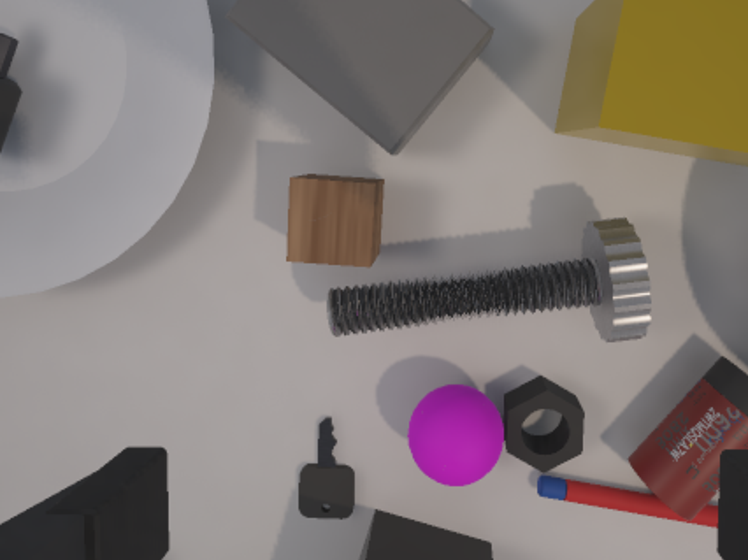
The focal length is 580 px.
Prompt: From where the fingers are now, what move reaches the block at pixel [733, 74]? Give all three directions.
Options: right: 8.5 cm, then up: 9.2 cm, then forward: 7.0 cm | left: 8.5 cm, then down: 9.2 cm, then forward: 7.0 cm | right: 8.5 cm, then down: 9.2 cm, then forward: 7.0 cm | left: 8.5 cm, then up: 9.2 cm, then forward: 7.0 cm
Response: right: 8.5 cm, then up: 9.2 cm, then forward: 7.0 cm

Prompt: Measure the gap from the fingertips to the nut.
Options: 8.7 cm | 16.0 cm
Response: 16.0 cm

Prompt: Left/right offset of the battery with respect to the end effector?
Options: left: 10.3 cm | right: 10.3 cm
Response: right: 10.3 cm

Prompt: In this image, is the block at pixel [360, 21] less than 8.2 cm from the tips of the fingers?
Options: Yes | No
Response: No

